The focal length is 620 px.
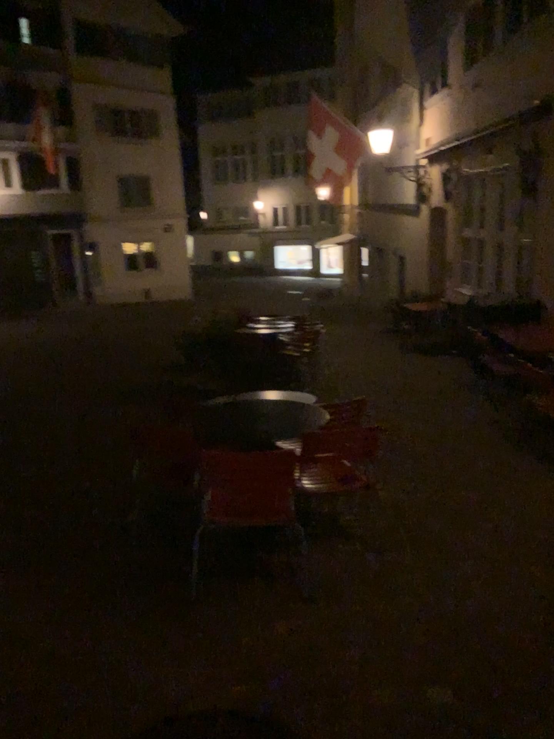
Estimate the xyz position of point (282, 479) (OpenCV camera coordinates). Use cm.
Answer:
(3, 57, 298)

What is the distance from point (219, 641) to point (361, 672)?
59 centimetres

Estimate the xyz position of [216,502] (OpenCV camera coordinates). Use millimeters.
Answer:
(-286, 680, 2986)

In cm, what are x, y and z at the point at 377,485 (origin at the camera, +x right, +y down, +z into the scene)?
(70, 85, 426)

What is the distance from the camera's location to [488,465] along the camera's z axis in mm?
4527

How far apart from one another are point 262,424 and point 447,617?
48.3 inches

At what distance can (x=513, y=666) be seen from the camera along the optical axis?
236 centimetres

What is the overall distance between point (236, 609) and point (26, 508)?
1.82 metres

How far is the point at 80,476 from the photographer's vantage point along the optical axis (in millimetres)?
4457

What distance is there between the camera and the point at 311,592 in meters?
2.92

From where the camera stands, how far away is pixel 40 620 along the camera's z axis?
107 inches

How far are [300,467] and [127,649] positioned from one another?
1.16 m

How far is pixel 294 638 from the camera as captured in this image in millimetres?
2561

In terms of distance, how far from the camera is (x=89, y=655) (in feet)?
8.08

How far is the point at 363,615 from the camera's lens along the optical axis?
272 centimetres

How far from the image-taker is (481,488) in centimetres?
411
